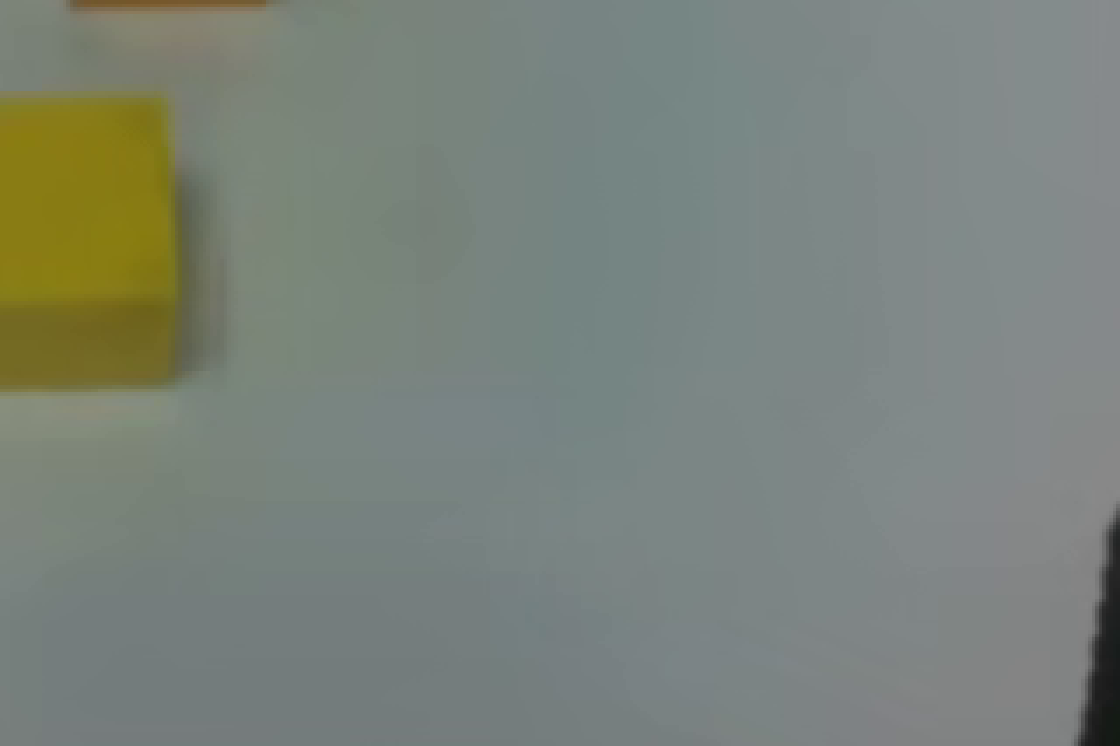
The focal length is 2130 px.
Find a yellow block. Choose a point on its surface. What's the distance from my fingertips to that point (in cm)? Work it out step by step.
Where the fingertips would meet: pixel (317, 625), depth ≈ 12.0 cm
Yellow block: pixel (61, 243), depth ≈ 35.6 cm
Ahead = object depth − fingertip depth = 35.6 − 12.0 = 23.6 cm
Right of the fingertips ≈ -3.8 cm
Down from the fingertips ≈ -0.5 cm
Distance = √(ahead² + right² + down²) = √(23.6² + (-3.8)² + (-0.5)²) = 23.9 cm
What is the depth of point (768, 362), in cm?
40.3
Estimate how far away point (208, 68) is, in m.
0.43
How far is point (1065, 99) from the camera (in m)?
0.45
